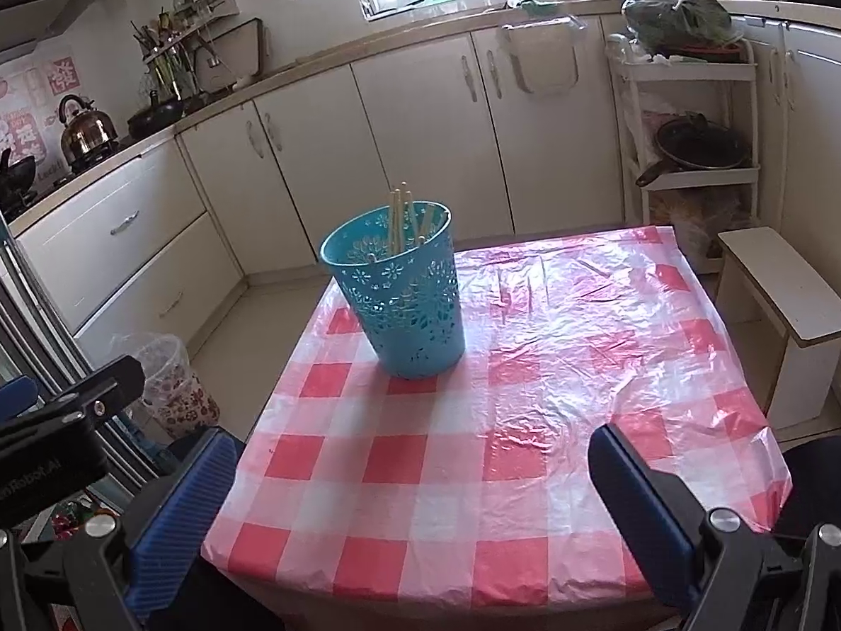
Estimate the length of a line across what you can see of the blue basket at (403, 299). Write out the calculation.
Actual span ≈ 19.2 cm
Opposite edges: (382, 208), (401, 377)
Apparent span = √((401 − 382)² + (377 − 208)²) = 170 px
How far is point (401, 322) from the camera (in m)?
0.424
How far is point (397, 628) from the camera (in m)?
0.302
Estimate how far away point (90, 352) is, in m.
1.021
